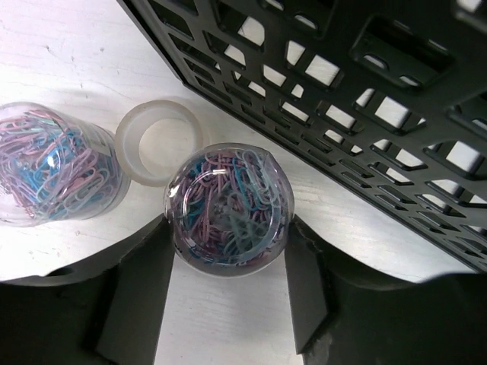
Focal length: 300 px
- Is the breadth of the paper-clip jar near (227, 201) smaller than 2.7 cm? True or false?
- false
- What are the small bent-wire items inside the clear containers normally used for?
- Holding sheets of paper together
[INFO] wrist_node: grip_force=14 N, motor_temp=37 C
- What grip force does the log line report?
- 14 N
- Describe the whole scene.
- Dark gripper fingers are around a clear round container of colourful paper clips, with a similar container lying to the left. A pale ring sits between the two containers, and a black basket with rectangular holes stands at the upper right. Everything is on a whitish surface.
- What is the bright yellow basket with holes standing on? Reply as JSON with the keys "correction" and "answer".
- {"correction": "The basket with holes is black, not bright yellow.", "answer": "a whitish surface"}
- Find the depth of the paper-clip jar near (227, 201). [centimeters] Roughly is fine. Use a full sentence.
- In this image, the depth of the paper-clip jar near (227, 201) is roughly 13 cm.
